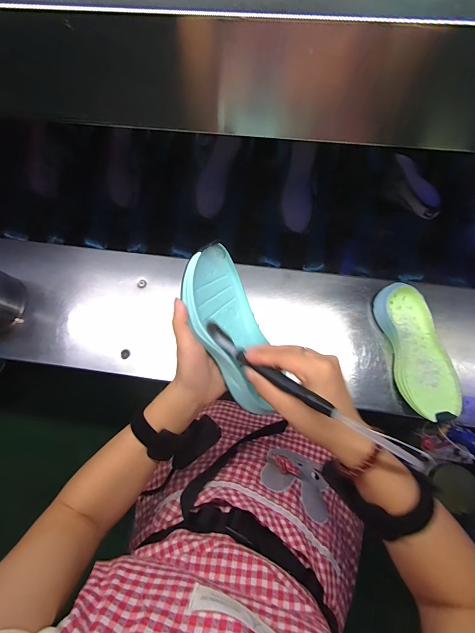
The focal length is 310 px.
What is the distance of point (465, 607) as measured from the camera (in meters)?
0.245

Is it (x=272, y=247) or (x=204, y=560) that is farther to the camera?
(x=272, y=247)

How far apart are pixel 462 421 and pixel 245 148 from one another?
2.107 feet

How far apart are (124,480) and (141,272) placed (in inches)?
15.24

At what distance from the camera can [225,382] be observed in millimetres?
370

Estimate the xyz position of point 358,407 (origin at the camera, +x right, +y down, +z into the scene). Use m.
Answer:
(0.206, 0.155, 0.532)

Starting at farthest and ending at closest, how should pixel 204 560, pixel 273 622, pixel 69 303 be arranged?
pixel 69 303
pixel 204 560
pixel 273 622

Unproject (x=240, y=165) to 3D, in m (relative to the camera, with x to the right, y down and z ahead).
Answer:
(0.006, -0.315, 0.654)

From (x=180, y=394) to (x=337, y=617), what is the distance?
0.315 meters

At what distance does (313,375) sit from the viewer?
0.868ft

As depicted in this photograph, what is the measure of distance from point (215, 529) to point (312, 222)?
1.872 ft

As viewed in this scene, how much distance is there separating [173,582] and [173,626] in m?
0.039

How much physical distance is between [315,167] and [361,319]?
0.322 meters

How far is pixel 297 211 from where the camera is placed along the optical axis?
666 mm

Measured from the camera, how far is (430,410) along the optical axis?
495mm

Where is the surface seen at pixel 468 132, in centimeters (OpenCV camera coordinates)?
(40.4, -32.2, 54.8)

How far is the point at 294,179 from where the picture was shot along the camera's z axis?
2.127 ft

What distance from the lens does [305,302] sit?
0.584 meters

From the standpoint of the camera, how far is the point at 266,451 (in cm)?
49.3

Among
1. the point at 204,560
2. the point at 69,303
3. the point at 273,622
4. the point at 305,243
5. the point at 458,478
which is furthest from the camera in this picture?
the point at 305,243

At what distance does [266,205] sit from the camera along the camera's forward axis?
2.198 feet

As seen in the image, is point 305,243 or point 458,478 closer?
point 458,478

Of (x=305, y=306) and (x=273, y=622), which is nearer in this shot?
(x=273, y=622)
